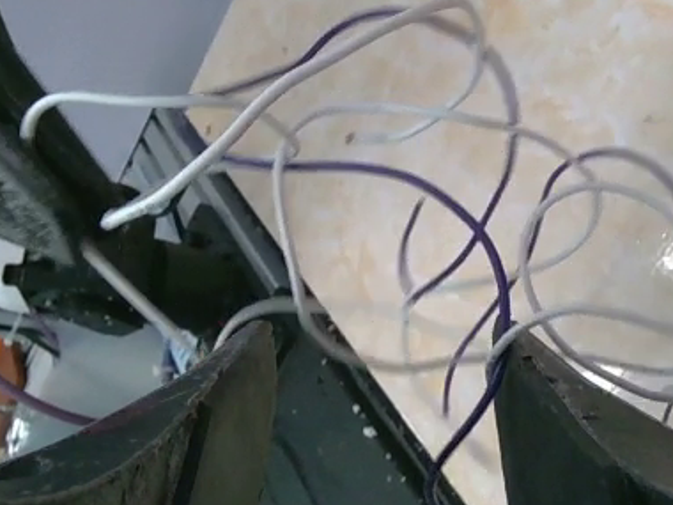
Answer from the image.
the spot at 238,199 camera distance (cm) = 58.2
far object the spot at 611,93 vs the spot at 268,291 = spot at 268,291
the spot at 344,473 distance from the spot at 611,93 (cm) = 25.1
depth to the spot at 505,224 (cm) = 35.1
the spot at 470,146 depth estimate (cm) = 38.3
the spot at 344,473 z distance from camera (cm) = 39.9
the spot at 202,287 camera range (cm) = 50.8
